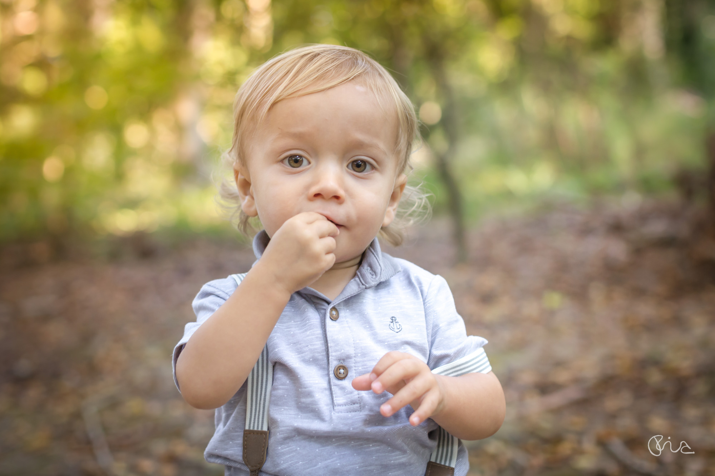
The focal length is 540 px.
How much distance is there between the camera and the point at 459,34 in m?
5.42

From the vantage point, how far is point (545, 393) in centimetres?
337

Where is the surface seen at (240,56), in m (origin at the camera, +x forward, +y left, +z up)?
(5.98, 1.29, 2.01)

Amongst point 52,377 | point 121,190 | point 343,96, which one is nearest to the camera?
point 343,96

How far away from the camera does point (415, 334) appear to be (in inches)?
47.7

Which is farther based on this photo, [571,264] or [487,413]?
[571,264]

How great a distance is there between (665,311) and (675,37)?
602 cm

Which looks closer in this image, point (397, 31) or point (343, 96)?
point (343, 96)

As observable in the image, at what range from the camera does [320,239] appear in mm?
1037

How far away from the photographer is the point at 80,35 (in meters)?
6.09

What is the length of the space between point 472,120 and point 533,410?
10.3 meters

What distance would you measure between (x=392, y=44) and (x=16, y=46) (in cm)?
431

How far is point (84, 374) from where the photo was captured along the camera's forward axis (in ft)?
13.0

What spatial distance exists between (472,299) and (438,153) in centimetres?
143

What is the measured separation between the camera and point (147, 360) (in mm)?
4125

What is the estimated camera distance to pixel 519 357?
12.6 feet

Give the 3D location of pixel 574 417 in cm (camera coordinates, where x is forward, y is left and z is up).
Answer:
(306, -123, -101)

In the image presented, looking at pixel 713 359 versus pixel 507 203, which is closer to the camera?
pixel 713 359

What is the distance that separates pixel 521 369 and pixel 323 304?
9.32 ft

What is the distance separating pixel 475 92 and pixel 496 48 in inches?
69.8

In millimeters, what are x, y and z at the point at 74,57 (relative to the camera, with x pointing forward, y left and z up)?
(5785, 3021, 1931)

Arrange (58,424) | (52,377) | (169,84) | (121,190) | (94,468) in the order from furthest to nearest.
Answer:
1. (121,190)
2. (169,84)
3. (52,377)
4. (58,424)
5. (94,468)

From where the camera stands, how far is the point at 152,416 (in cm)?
338
